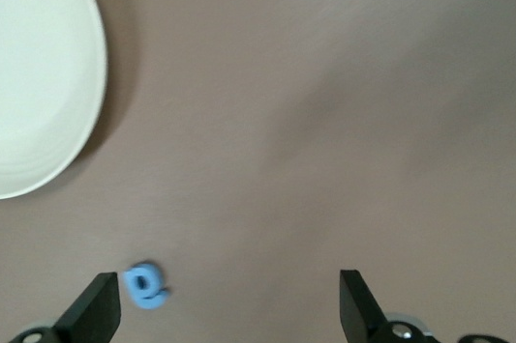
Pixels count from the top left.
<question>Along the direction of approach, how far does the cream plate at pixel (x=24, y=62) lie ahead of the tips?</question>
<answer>To be level with the cream plate at pixel (x=24, y=62), the gripper must still advance 11.6 cm.</answer>
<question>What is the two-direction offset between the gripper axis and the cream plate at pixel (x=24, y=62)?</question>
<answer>In gripper coordinates, pointing the fingers straight at the cream plate at pixel (x=24, y=62) calls for a shift of 15.2 cm to the left and 10.4 cm up.</answer>
